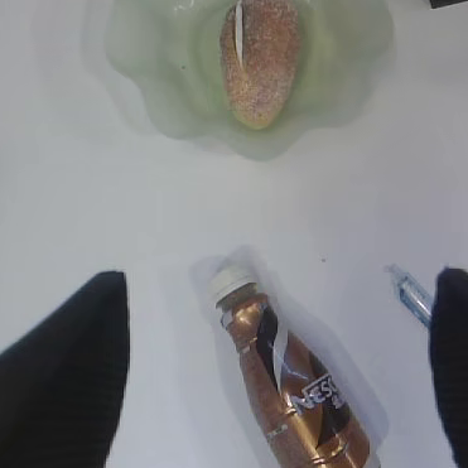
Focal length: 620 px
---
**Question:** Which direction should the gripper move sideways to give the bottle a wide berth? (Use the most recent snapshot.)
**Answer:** left

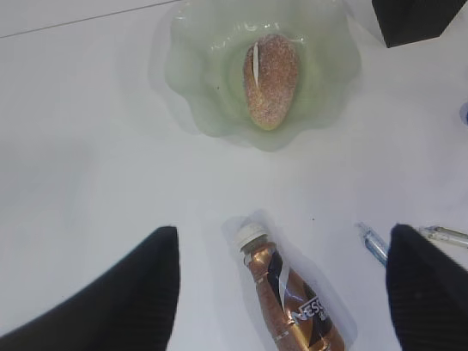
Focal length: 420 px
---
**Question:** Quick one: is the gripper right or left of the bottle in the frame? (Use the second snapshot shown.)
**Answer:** left

